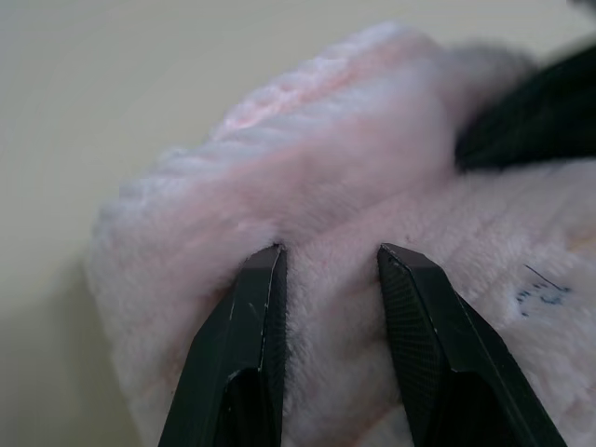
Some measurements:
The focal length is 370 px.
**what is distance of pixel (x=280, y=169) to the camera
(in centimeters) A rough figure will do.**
About 10cm from the camera.

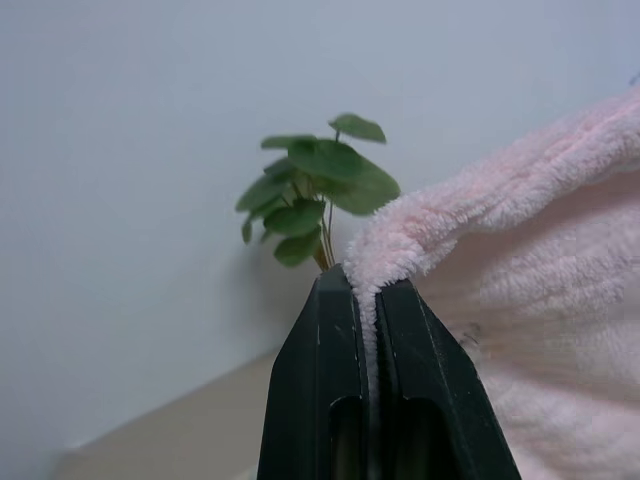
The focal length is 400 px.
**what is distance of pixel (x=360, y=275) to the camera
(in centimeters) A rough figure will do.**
About 8cm from the camera.

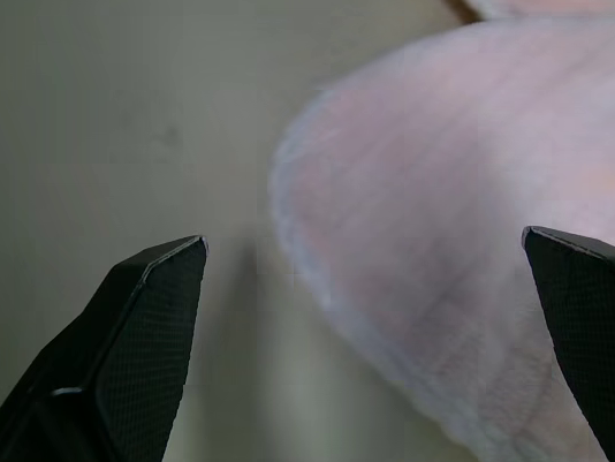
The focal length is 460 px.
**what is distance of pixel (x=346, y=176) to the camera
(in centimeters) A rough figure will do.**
About 14cm from the camera.

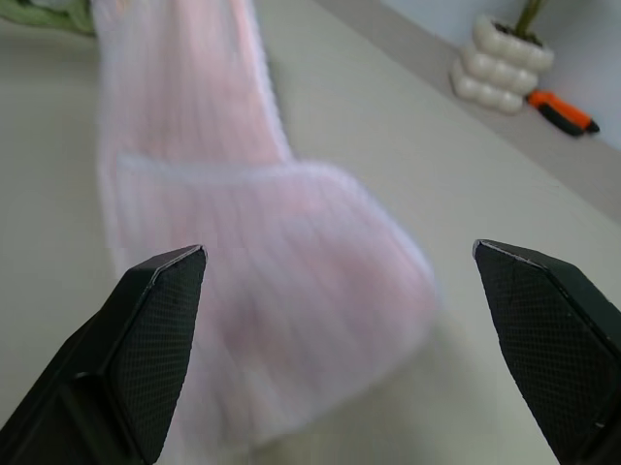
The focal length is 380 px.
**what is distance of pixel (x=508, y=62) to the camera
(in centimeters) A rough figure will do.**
About 43cm from the camera.

